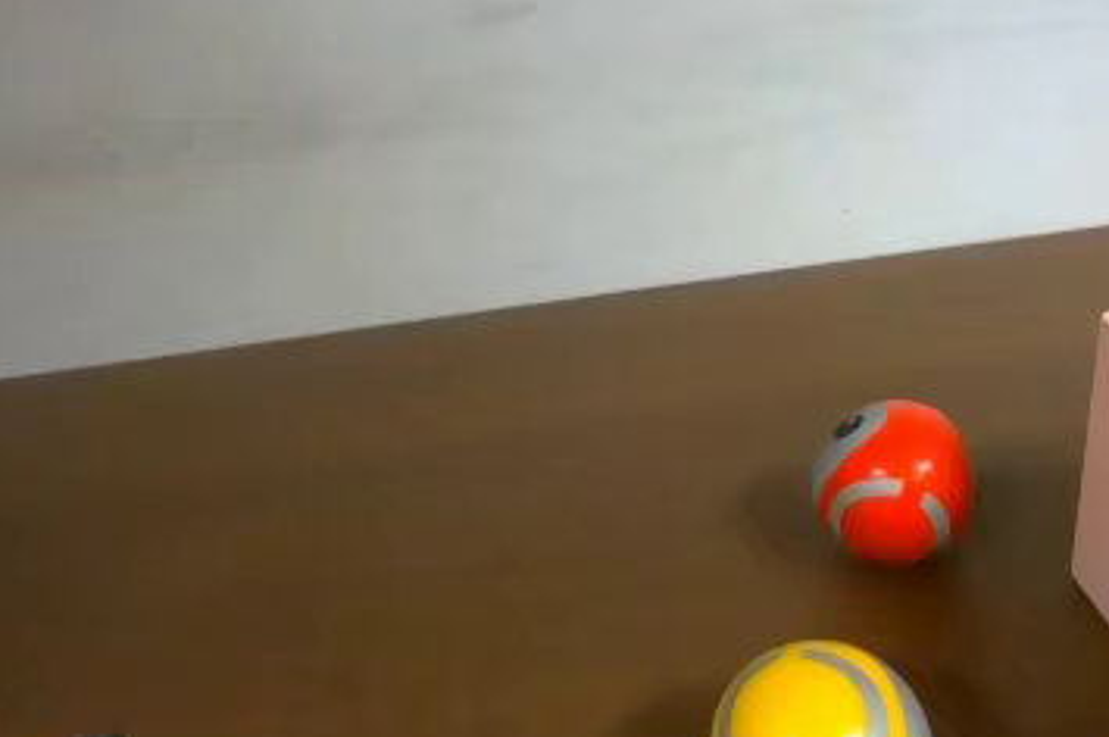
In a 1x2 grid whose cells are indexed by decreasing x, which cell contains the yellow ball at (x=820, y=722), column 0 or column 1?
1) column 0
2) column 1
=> 1)
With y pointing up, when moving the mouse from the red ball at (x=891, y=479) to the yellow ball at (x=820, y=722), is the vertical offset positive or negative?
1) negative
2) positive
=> 1)
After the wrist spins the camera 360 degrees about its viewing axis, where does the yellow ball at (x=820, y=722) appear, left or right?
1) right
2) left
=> 1)
